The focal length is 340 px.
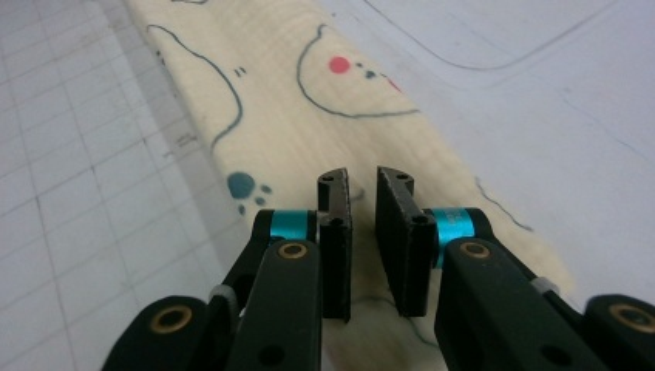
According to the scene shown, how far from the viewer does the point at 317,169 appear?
10.3cm

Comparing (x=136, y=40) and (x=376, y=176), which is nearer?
(x=376, y=176)

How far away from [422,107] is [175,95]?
112 millimetres

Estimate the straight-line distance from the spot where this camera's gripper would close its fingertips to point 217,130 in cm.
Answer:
5.6

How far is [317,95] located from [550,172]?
0.089m

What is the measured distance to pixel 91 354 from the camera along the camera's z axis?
0.109 meters

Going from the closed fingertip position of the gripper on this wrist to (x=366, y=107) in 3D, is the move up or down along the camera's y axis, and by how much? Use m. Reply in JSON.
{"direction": "up", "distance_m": 0.034}

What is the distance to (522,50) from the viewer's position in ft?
0.487

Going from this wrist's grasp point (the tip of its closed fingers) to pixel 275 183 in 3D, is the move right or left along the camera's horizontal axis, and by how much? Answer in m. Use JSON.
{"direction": "left", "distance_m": 0.024}

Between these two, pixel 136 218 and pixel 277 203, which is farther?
pixel 136 218

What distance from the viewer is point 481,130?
13.2 cm

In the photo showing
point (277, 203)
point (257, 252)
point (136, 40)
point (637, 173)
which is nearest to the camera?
point (257, 252)

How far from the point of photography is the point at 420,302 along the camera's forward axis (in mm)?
77

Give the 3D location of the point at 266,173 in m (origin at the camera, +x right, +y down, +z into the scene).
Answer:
(-0.018, -0.003, 0.101)

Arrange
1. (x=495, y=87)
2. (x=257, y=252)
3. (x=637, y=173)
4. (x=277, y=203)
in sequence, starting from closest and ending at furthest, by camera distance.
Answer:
(x=257, y=252), (x=277, y=203), (x=637, y=173), (x=495, y=87)

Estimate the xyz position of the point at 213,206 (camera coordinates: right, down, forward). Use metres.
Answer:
(-0.043, 0.008, 0.128)

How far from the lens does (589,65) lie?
14.1cm

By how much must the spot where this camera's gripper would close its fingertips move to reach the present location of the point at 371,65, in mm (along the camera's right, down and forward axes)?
(8, -52, 14)

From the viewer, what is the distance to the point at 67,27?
0.186 metres

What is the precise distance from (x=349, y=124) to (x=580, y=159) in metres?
0.088

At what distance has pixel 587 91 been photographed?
0.136m

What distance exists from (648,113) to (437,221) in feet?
0.388

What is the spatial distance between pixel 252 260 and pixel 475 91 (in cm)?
11.8

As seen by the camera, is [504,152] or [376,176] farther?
[504,152]

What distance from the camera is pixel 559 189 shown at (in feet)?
0.390

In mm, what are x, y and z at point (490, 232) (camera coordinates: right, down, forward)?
(36, 11, 74)

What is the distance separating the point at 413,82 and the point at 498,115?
37mm
